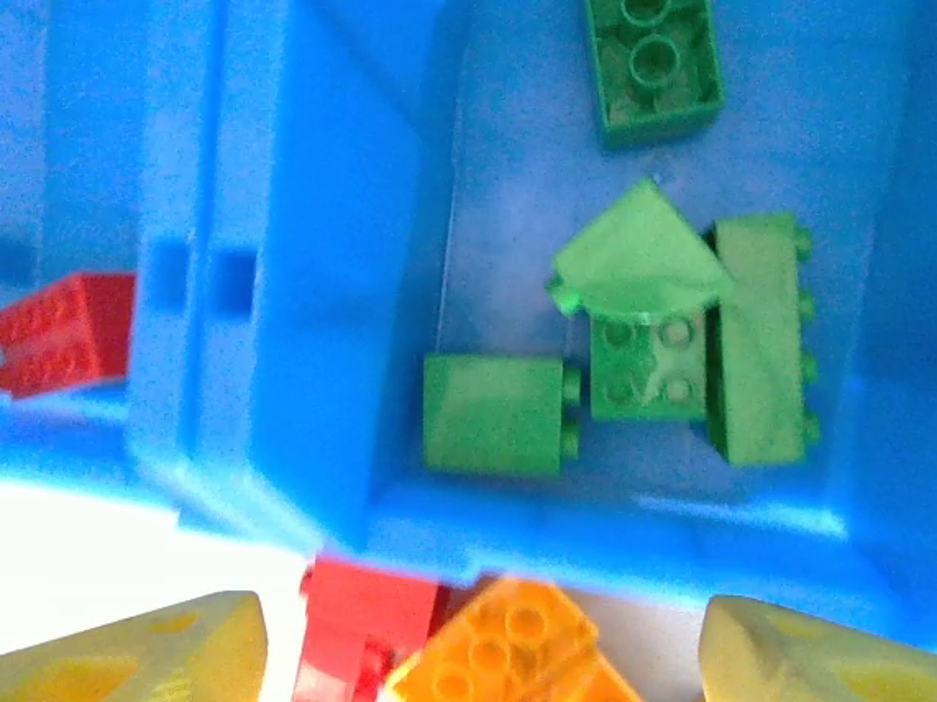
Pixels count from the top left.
For it to be horizontally centred in the picture, the red brick @ [61, 333] would have to travel to the right.
The side of the image the orange brick @ [521, 655] must move toward to reach the red brick @ [61, 333] is the left.
Vertical direction in the photo, the orange brick @ [521, 655] to the red brick @ [61, 333]: up.
